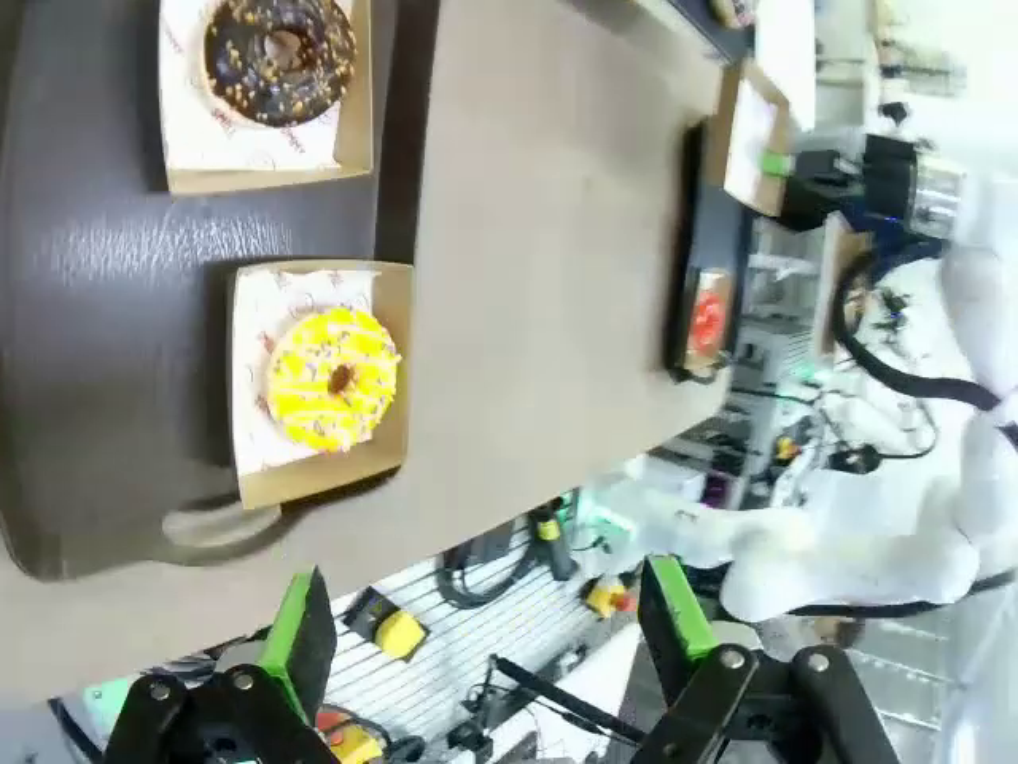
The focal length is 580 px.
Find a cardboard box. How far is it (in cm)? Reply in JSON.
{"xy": [320, 473], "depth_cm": 37.4}
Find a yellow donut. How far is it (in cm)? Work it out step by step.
Position in the image: (334, 365)
Edges: (322, 448), (342, 308)
Size in pixels = √((342 - 322)² + (448 - 308)²) = 141 px
True size ≈ 9.1 cm
Depth = focal length · true size / size in pixels = 580 · 9.1 / 141 = 37.4 cm
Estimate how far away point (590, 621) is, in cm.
120.6
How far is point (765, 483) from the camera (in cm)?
256.3
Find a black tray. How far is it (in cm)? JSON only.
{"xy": [118, 269], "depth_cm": 26.4}
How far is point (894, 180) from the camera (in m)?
0.47
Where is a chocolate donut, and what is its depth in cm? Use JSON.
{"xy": [280, 94], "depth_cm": 27.2}
